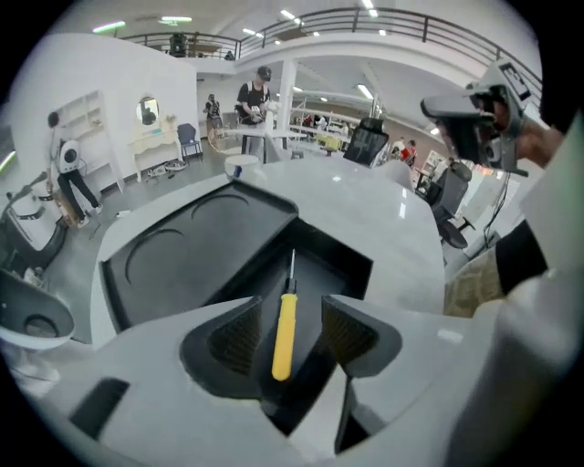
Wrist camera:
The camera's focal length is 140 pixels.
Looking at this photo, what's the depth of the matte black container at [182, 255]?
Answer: 12.3 centimetres.
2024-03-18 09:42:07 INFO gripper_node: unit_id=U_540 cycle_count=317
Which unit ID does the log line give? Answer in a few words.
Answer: U_540
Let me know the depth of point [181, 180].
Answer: 184.0 centimetres.
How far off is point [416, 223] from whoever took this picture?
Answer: 38.1 centimetres.
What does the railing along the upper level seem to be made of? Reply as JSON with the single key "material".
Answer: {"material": "metal"}
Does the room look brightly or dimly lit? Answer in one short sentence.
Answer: The room looks brightly lit.
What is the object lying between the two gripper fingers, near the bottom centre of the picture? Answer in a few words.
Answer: A screwdriver with a yellow handle
